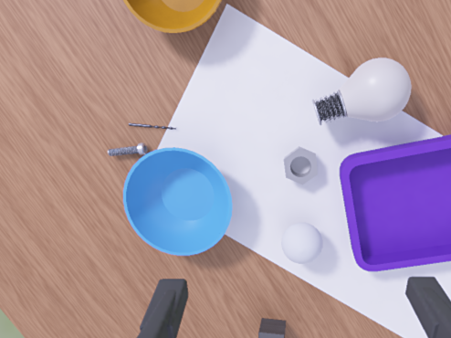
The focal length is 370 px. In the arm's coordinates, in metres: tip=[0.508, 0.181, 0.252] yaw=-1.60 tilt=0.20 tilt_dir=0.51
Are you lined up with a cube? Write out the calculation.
Cube: pixel (271, 337)
Spot straight below the gripper: (304, 163)
Gap right in the picture ≈ -0.033 m
Gap up in the picture ≈ -0.190 m
Picture right, in the arm's axes = (cos(yaw), sin(yaw)) = (cos(-1.60), sin(-1.60)) = (-0.029, -1.000)
Picture up, in the arm's axes = (-sin(yaw), cos(yaw)) = (1.000, -0.029)
Move = gap right · picture right + gap up · picture up = -0.033 · (-0.029, -1.000) + (-0.190) · (1.000, -0.029) = (-0.189, 0.039) m
Target = tip + move = (0.508, 0.181) + (-0.189, 0.039) = (0.319, 0.220) m
Distance to move = √((-0.189)² + 0.039²) = 0.193 m
Lined up (within 0.02 m)? 0.193 ≥ 0.02, so no
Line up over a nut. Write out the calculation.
Nut: pixel (300, 176)
Spot straight below the gripper: (304, 163)
Gap right in the picture ≈ -0.004 m
Gap up in the picture ≈ -0.011 m
Picture right, in the arm's axes = (cos(yaw), sin(yaw)) = (cos(-1.60), sin(-1.60)) = (-0.029, -1.000)
Picture up, in the arm's axes = (-sin(yaw), cos(yaw)) = (1.000, -0.029)
Move = gap right · picture right + gap up · picture up = -0.004 · (-0.029, -1.000) + (-0.011) · (1.000, -0.029) = (-0.011, 0.004) m
Target = tip + move = (0.508, 0.181) + (-0.011, 0.004) = (0.497, 0.185) m
Distance to move = √((-0.011)² + 0.004²) = 0.012 m
Lined up before the move (within 0.02 m)? 0.012 < 0.02, so yes
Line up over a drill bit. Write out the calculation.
Drill bit: pixel (150, 126)
Spot straight below the gripper: (304, 163)
Gap right in the picture ≈ -0.161 m
Gap up in the picture ≈ 0.038 m
Picture right, in the arm's axes = (cos(yaw), sin(yaw)) = (cos(-1.60), sin(-1.60)) = (-0.029, -1.000)
Picture up, in the arm's axes = (-sin(yaw), cos(yaw)) = (1.000, -0.029)
Move = gap right · picture right + gap up · picture up = -0.161 · (-0.029, -1.000) + 0.038 · (1.000, -0.029) = (0.043, 0.160) m
Target = tip + move = (0.508, 0.181) + (0.043, 0.160) = (0.551, 0.341) m
Distance to move = √(0.043² + 0.160²) = 0.166 m
Lined up before the move (within 0.02 m)? 0.166 ≥ 0.02, so no
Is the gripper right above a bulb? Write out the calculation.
Bulb: pixel (368, 93)
Spot straight below the gripper: (304, 163)
Gap right in the picture ≈ 0.052 m
Gap up in the picture ≈ 0.068 m
Picture right, in the arm's axes = (cos(yaw), sin(yaw)) = (cos(-1.60), sin(-1.60)) = (-0.029, -1.000)
Picture up, in the arm's axes = (-sin(yaw), cos(yaw)) = (1.000, -0.029)
Move = gap right · picture right + gap up · picture up = 0.052 · (-0.029, -1.000) + 0.068 · (1.000, -0.029) = (0.066, -0.054) m
Target = tip + move = (0.508, 0.181) + (0.066, -0.054) = (0.574, 0.127) m
Distance to move = √(0.066² + (-0.054)²) = 0.085 m
Lined up (within 0.02 m)? 0.085 ≥ 0.02, so no
